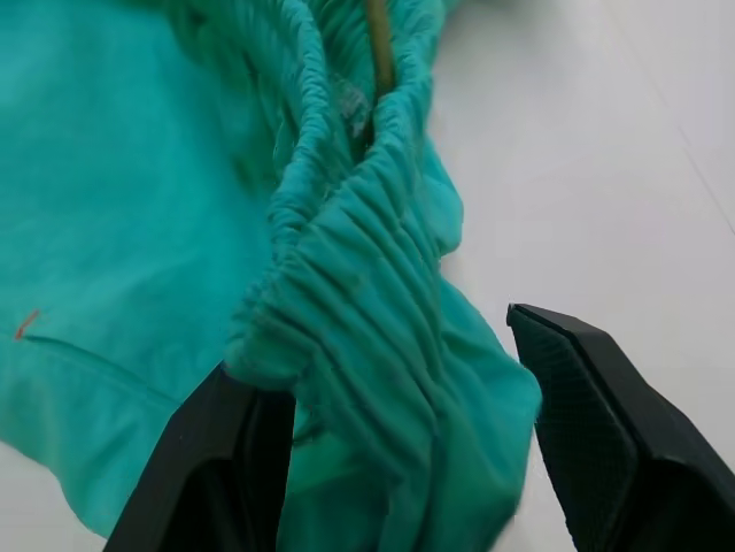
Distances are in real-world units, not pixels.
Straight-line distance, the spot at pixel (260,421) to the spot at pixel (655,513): six centimetres.
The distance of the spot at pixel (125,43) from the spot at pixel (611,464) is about eighteen centimetres.
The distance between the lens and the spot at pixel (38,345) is eleven centimetres.
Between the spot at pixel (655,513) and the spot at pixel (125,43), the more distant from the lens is the spot at pixel (125,43).
